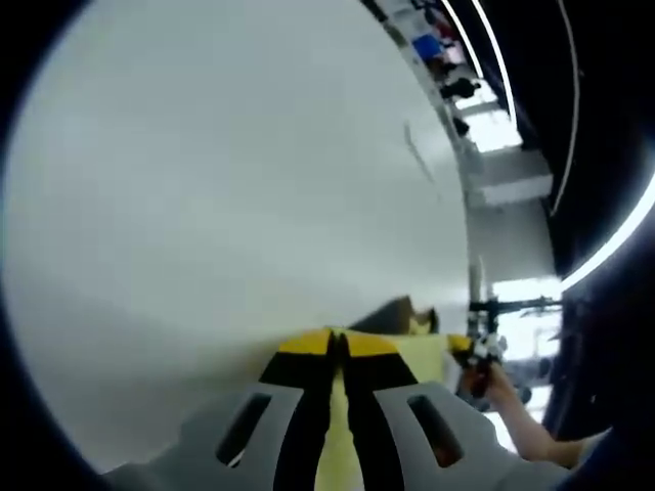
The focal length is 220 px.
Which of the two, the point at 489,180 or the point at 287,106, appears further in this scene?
the point at 489,180

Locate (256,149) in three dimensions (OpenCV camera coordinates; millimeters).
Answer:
(-49, -55, 120)

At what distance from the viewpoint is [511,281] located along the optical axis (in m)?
3.521

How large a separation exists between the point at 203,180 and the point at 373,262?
162 mm

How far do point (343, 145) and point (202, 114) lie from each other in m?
0.132

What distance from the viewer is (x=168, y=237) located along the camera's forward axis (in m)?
0.078

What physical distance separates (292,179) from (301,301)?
0.080 meters

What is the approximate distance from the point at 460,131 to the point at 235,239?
314.3 cm

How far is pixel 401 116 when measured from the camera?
36.2 cm

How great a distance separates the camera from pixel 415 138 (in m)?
0.403

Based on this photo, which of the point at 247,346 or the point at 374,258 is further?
the point at 374,258

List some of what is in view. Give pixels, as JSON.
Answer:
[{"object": "yellow garment", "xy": [410, 353]}]

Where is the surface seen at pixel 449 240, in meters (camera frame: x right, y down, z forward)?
(0.303, 0.004, 0.525)

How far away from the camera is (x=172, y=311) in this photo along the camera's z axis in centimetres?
7.4

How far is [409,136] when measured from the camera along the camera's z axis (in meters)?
0.373

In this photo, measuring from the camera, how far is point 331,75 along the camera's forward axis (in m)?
0.194

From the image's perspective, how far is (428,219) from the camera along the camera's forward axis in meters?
0.380

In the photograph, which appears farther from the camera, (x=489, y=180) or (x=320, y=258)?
(x=489, y=180)
